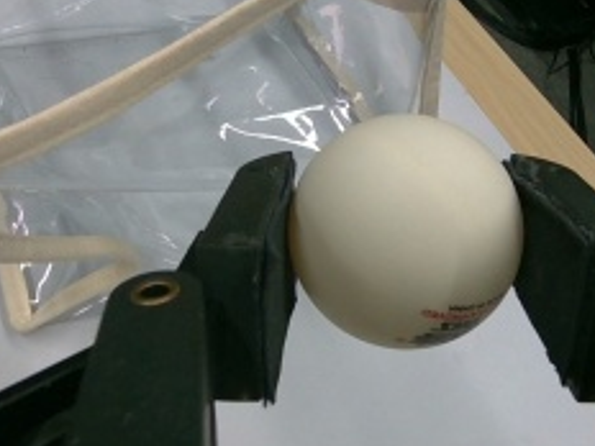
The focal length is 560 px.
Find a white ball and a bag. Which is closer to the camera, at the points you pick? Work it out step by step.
White ball: pixel (406, 214), depth ≈ 8.3 cm
Bag: pixel (70, 57), depth ≈ 37.8 cm
Depths: 8.3 < 37.8
Answer: white ball
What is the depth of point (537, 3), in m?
1.584
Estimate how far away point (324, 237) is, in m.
0.086
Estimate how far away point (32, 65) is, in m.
0.365
